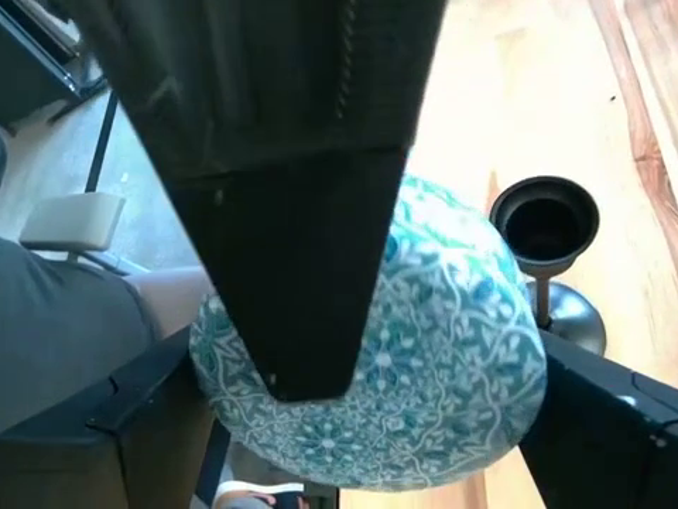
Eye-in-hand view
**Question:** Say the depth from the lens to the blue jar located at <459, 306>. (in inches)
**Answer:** 2.9 in

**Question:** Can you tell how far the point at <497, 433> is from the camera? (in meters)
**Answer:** 0.081 m

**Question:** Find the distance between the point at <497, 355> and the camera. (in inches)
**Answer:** 3.0 in

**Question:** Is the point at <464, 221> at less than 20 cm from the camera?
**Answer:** yes

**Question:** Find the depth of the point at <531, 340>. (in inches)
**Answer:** 3.0 in

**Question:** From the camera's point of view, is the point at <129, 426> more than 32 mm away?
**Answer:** yes

